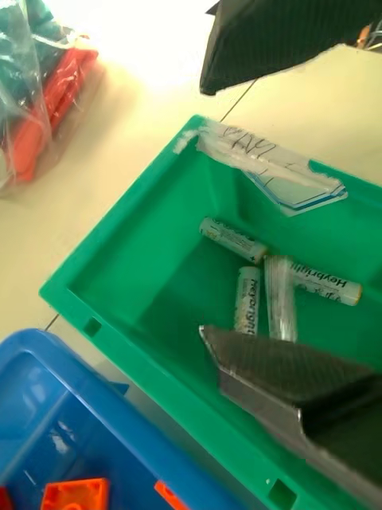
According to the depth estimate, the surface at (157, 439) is 0.115 m from the camera.
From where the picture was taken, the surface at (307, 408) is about 0.056 m away.
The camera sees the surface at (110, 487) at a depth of 0.172 m.
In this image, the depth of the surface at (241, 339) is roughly 0.085 m.
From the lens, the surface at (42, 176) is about 0.324 m away.
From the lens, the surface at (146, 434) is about 0.117 m away.
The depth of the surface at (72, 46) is 0.350 m.
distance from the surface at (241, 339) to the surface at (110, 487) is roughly 0.148 m
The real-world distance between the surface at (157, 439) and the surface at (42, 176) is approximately 0.294 m.
